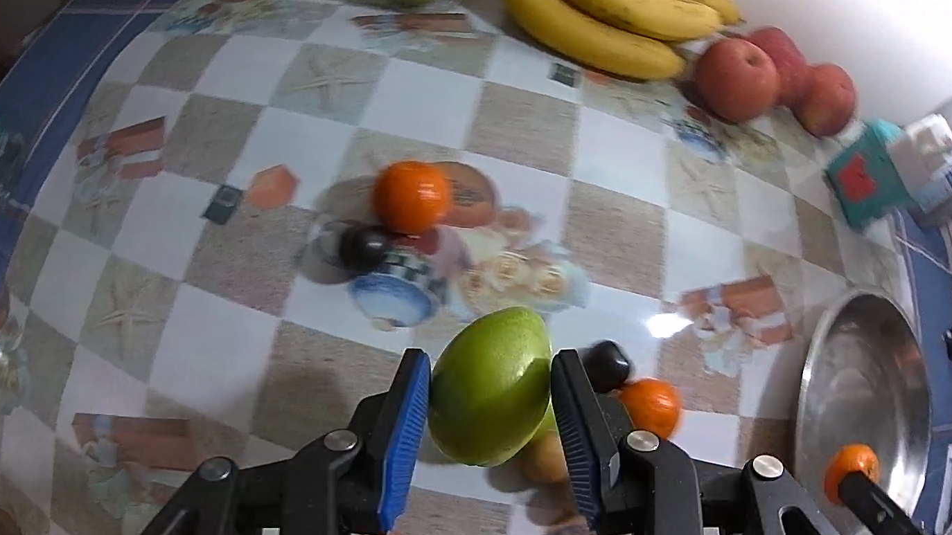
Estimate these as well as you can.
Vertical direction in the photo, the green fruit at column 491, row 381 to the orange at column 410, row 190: up.
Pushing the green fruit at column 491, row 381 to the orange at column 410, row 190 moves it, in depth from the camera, farther
